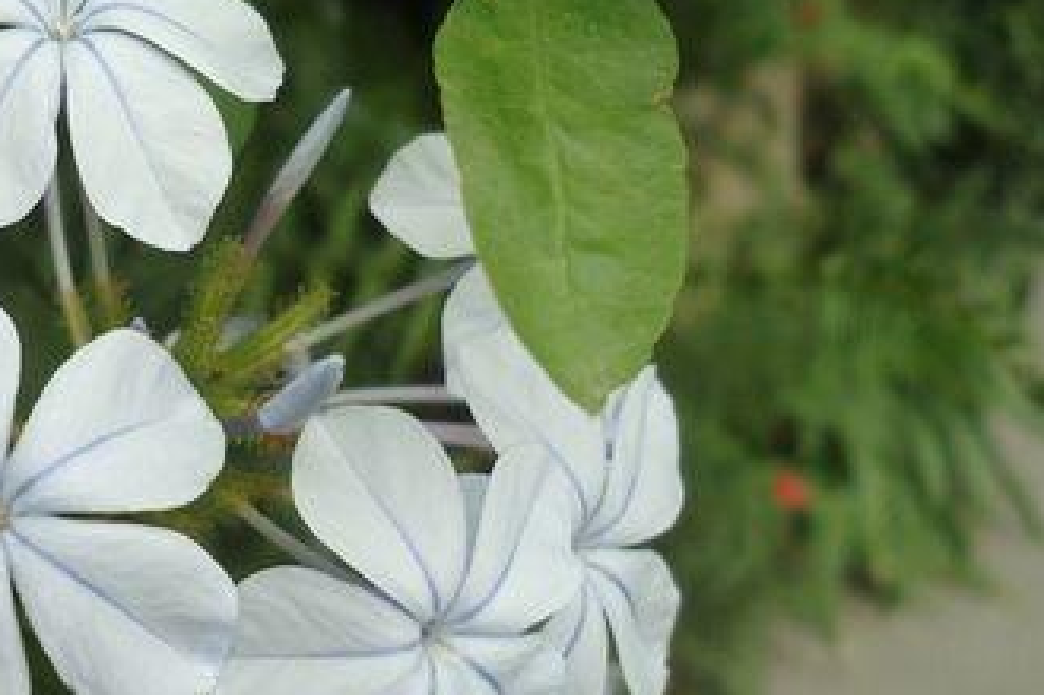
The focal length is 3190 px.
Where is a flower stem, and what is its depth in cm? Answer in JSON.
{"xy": [65, 264], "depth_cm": 20.2}
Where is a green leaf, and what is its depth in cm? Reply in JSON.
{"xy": [563, 141], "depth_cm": 19.0}
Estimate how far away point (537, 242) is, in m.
0.183
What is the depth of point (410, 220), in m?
0.211
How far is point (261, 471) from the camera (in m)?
0.207
